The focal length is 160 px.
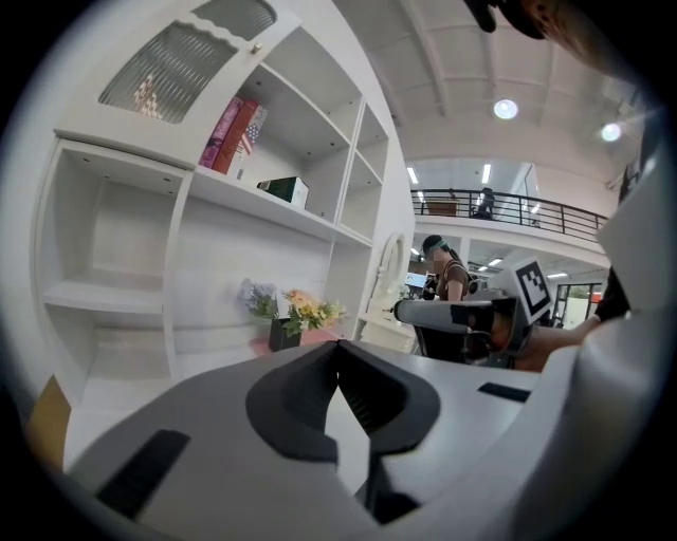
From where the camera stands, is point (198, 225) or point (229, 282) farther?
point (229, 282)

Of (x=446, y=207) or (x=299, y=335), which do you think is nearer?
(x=299, y=335)

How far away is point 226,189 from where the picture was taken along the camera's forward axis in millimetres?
289

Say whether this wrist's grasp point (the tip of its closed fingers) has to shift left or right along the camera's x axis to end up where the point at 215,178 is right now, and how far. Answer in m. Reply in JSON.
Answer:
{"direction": "left", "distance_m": 0.235}

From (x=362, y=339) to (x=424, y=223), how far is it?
3866mm

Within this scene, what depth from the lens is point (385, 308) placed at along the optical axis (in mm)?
1359

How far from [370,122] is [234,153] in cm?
69.7

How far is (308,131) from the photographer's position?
45.1cm

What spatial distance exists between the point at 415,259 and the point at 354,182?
512.8cm

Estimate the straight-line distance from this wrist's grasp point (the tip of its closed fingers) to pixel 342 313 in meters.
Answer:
0.435

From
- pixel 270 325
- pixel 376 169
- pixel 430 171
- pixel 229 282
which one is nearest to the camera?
pixel 229 282

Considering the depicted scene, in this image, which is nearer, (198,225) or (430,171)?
(198,225)

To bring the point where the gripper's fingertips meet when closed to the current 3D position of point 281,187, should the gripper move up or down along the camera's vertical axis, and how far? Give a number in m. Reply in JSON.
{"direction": "up", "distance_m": 0.278}

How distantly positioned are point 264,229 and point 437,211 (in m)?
4.882

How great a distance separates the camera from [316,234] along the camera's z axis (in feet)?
2.312

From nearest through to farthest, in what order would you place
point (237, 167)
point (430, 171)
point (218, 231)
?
point (237, 167) → point (218, 231) → point (430, 171)

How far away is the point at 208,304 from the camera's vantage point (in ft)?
1.492

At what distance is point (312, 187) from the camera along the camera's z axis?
0.594 metres

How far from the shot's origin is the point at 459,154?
3334mm

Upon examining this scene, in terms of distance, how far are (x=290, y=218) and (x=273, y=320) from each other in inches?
14.92

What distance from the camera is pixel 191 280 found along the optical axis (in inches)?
15.93

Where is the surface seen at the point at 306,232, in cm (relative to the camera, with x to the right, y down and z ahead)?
(-14.5, -16.0, 73.3)

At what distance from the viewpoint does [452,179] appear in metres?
3.858

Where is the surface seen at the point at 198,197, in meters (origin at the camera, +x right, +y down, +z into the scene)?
(-0.413, -0.209, 0.364)

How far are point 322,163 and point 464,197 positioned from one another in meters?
5.218

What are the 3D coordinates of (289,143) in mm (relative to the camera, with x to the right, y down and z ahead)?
(-189, -493, 527)

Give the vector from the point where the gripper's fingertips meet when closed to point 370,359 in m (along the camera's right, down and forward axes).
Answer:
(0.010, -0.003, -0.032)
